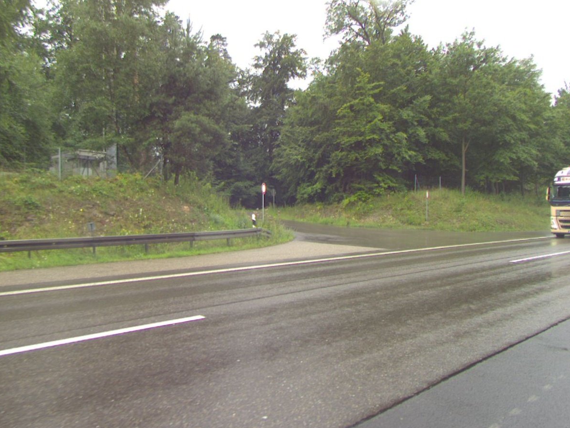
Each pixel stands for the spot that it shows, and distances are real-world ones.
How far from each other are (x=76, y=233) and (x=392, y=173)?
31.3m

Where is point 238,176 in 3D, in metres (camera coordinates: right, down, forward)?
(-6.40, -4.88, 64.60)

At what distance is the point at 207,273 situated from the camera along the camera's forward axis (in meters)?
10.8

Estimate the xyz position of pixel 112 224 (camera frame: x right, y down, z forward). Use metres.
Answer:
(-6.25, 0.35, 16.59)

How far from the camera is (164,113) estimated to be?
2152cm

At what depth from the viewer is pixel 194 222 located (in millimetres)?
19417

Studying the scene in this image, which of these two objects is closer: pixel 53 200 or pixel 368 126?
pixel 53 200

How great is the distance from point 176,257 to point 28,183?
19.3 ft

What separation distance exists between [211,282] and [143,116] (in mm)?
14608

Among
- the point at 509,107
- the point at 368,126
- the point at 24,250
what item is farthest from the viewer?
the point at 509,107

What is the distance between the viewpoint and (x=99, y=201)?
55.1 feet

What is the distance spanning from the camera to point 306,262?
13.2 metres

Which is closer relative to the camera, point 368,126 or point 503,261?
point 503,261

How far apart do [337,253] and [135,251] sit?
21.7ft

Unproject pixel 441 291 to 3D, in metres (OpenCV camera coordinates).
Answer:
(2.77, 1.33, 9.01)

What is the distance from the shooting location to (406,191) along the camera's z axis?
3889cm

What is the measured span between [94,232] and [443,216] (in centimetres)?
2692

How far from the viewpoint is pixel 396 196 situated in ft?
126

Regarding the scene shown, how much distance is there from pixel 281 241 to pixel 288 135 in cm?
2676

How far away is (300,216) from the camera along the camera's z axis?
1580 inches

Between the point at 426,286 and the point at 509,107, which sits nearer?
the point at 426,286

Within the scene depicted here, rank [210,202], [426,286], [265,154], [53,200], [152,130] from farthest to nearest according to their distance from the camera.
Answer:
[265,154]
[210,202]
[152,130]
[53,200]
[426,286]

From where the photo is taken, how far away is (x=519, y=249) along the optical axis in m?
18.9
